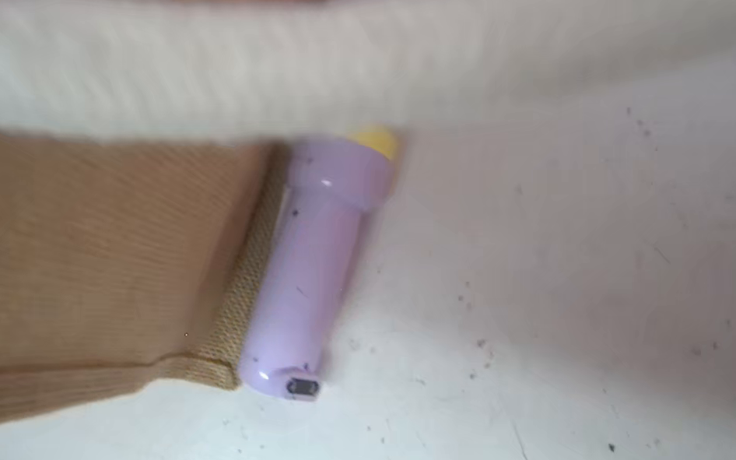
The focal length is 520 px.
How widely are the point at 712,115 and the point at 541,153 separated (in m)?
0.063

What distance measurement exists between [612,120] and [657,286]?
2.74 inches

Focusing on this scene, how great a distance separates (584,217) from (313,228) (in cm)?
11.7

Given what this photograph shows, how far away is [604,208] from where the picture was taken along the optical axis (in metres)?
0.259

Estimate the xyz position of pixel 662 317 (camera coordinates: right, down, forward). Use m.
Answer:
(0.114, 0.035, 0.246)

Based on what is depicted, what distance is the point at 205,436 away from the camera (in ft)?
0.846

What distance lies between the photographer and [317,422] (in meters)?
0.253

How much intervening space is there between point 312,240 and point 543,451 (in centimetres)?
12.9

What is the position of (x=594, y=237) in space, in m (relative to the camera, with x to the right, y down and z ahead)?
(0.092, 0.005, 0.256)

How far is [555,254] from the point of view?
0.257 meters

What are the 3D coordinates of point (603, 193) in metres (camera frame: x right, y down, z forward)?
(0.096, -0.013, 0.260)

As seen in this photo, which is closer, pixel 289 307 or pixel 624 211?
pixel 289 307

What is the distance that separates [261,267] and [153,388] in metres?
0.089

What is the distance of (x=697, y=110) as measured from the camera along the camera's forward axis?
263 mm

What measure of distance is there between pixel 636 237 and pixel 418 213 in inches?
3.44

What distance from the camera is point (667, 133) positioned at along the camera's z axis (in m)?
0.263

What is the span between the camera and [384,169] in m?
0.235

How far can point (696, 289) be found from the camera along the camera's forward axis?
0.247m

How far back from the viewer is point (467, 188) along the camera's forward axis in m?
0.268
